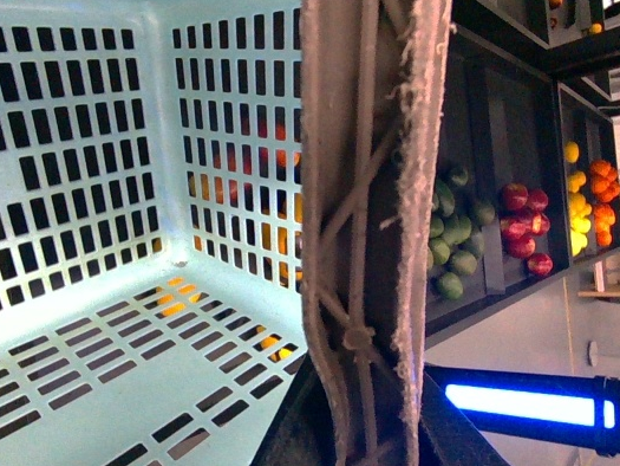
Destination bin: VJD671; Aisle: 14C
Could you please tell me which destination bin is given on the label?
The destination bin is VJD671.

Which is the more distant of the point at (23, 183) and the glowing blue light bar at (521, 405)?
The glowing blue light bar at (521, 405) is more distant.

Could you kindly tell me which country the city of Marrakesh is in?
Marrakesh is in Morocco.

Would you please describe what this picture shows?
A pale blue slatted plastic basket fills the left side, with a worn grey-brown bar beside it, dark bins of green, red, yellow and orange produce beyond, and a glowing blue light at the lower right.

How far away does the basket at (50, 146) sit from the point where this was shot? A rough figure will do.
I'd say 30cm.

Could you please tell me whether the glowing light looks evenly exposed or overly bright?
Overly bright

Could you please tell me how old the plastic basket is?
Can't tell from the photo

